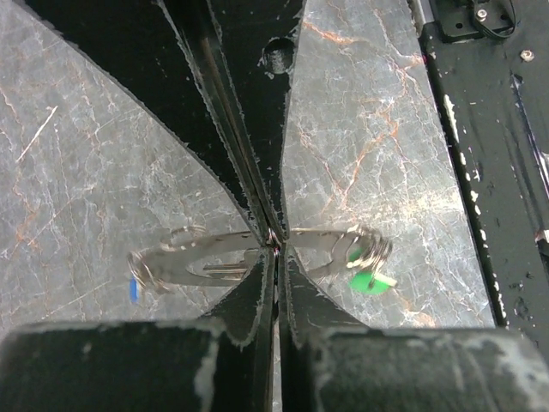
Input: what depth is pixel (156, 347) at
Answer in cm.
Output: 3.2 centimeters.
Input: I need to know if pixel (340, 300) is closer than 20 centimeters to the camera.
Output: No.
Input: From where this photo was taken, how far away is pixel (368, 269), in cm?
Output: 30.3 centimeters.
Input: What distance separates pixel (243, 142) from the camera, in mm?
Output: 99 millimeters.
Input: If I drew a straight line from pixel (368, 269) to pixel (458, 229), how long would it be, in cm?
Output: 8.1 centimeters.
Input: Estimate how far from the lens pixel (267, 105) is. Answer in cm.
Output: 9.0 centimeters.
